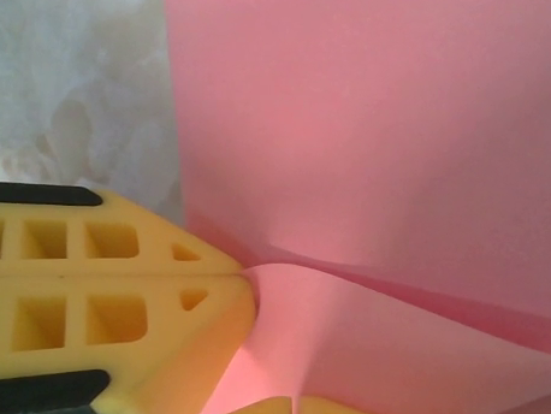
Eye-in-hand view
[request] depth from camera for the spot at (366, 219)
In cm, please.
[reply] 8.3 centimeters.
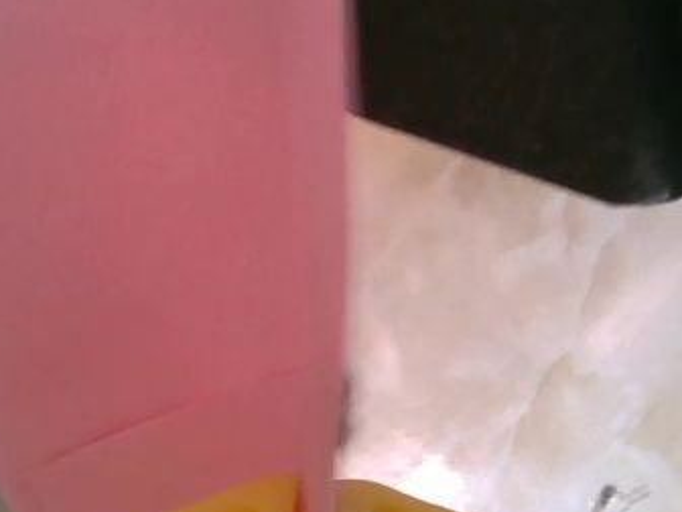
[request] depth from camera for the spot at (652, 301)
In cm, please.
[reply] 15.5 centimeters.
